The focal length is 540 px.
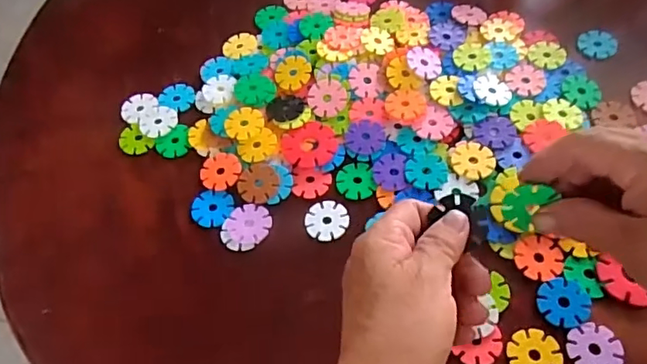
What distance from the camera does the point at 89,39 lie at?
20.02 inches

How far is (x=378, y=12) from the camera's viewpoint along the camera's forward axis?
0.49m

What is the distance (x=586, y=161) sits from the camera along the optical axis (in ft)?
0.83

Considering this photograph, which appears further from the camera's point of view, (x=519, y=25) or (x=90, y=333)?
(x=519, y=25)

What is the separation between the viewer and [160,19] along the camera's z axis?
52.4cm

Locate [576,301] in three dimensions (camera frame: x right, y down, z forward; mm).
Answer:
(161, 76, 342)

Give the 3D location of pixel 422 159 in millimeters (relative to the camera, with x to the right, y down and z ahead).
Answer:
(75, -17, 406)

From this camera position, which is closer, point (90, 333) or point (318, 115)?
point (90, 333)

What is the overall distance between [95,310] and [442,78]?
1.033ft

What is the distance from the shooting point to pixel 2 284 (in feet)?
1.26

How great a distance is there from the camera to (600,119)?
1.370 feet

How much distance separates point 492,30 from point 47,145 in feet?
1.28

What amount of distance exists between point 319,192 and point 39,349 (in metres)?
0.22

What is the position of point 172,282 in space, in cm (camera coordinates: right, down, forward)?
(-10.5, 7.0, 37.5)

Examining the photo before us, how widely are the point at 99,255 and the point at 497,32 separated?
37.2 centimetres

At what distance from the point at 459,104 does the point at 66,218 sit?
1.044ft

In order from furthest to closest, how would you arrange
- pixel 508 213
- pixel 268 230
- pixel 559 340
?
pixel 268 230
pixel 559 340
pixel 508 213

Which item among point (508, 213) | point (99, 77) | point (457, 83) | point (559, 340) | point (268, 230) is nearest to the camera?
point (508, 213)

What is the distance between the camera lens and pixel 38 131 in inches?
17.71

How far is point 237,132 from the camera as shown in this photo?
1.406 feet

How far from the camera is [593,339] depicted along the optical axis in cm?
33.1

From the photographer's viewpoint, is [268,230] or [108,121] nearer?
[268,230]

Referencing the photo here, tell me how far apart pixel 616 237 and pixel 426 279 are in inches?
3.50
